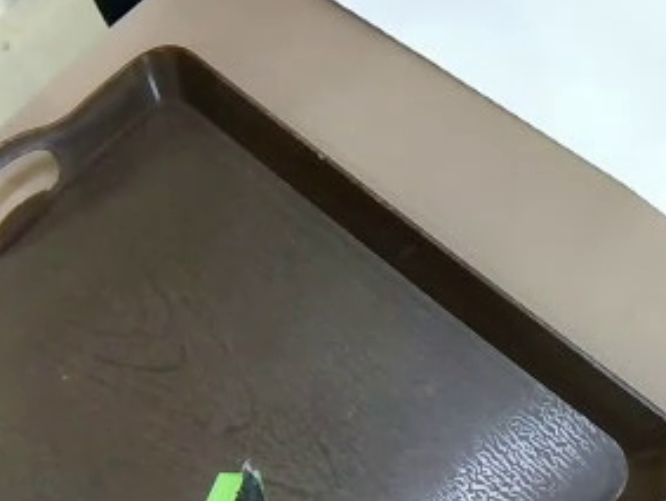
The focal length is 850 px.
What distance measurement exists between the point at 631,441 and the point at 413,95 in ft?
0.789

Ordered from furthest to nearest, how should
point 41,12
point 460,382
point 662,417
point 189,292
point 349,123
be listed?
point 41,12, point 349,123, point 189,292, point 460,382, point 662,417

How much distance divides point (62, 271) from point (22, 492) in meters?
0.127

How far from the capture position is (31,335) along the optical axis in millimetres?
462

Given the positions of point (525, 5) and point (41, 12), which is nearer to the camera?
point (525, 5)

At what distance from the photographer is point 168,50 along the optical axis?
1.648ft

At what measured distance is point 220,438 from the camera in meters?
0.428

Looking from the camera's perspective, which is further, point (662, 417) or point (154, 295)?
point (154, 295)

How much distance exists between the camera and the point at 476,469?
40.9 cm

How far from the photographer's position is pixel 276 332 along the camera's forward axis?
449mm

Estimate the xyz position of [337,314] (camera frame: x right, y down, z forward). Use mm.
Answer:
(2, 34, 449)

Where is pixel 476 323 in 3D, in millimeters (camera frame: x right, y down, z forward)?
(74, 38, 434)

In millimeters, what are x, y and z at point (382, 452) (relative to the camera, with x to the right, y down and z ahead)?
(23, 101, 417)

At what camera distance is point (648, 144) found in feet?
1.566

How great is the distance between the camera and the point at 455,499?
403 mm

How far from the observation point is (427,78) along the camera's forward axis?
0.510 m

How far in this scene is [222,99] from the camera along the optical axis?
494mm

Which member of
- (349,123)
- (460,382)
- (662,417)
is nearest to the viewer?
(662,417)

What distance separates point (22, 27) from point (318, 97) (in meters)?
1.474

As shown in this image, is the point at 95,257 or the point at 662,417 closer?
the point at 662,417

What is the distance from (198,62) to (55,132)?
96 millimetres

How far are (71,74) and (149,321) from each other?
18.6 cm

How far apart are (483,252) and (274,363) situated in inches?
5.06
